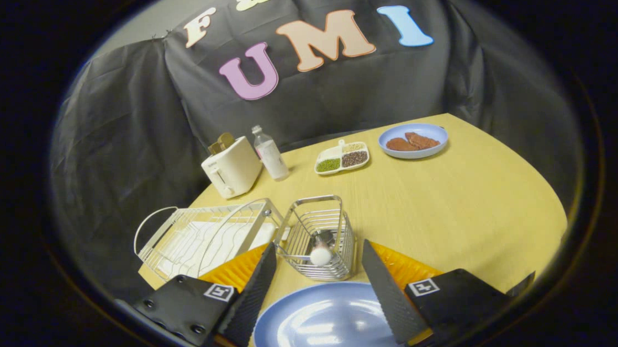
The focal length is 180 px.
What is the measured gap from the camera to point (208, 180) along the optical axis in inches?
37.93

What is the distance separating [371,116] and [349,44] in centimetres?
37.9

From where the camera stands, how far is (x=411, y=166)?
368mm

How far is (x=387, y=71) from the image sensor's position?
0.559 metres

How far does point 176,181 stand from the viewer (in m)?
0.786

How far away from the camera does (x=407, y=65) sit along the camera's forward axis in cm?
51.5

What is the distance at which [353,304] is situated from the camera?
0.526 ft

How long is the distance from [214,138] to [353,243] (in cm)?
100.1

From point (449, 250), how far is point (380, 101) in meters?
0.670

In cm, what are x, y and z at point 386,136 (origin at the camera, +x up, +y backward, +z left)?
(12.7, -49.4, -23.0)

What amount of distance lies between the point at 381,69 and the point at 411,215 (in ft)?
2.123

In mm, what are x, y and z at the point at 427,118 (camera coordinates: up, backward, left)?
(241, -549, -446)

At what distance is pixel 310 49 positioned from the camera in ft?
1.918

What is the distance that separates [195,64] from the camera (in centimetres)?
68.2

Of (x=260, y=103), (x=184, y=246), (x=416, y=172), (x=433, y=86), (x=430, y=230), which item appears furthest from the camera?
(x=260, y=103)

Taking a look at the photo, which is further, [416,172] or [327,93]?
[327,93]

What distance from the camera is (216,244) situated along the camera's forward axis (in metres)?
0.360

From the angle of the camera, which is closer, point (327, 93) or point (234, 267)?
point (234, 267)

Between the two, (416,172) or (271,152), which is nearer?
(416,172)

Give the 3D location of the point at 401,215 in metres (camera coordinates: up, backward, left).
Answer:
(-0.082, -0.269, -0.154)

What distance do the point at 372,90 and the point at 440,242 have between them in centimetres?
66.9

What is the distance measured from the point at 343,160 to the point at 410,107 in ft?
1.465

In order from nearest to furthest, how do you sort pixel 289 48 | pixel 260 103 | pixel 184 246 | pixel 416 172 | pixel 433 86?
pixel 416 172 → pixel 184 246 → pixel 433 86 → pixel 289 48 → pixel 260 103
